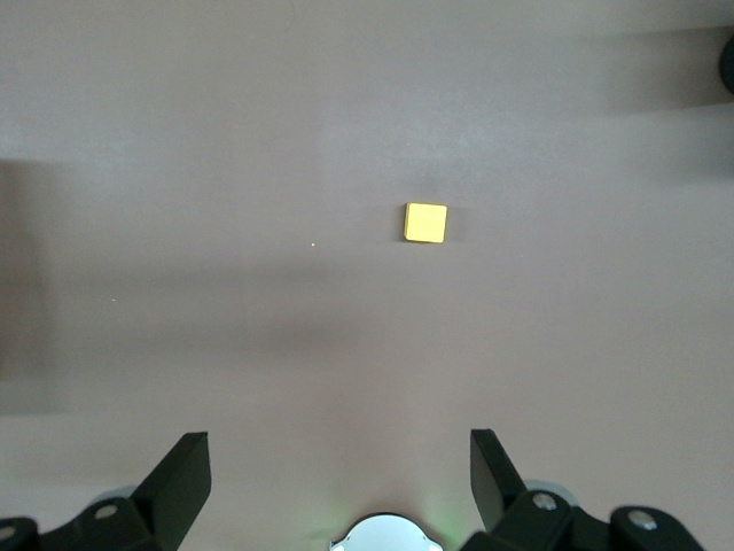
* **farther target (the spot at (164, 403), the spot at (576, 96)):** the spot at (164, 403)
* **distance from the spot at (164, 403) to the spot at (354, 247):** 39.6 centimeters
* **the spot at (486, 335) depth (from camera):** 67.2 centimeters
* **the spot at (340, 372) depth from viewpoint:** 68.8 centimeters
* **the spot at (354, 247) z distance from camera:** 65.0 centimeters
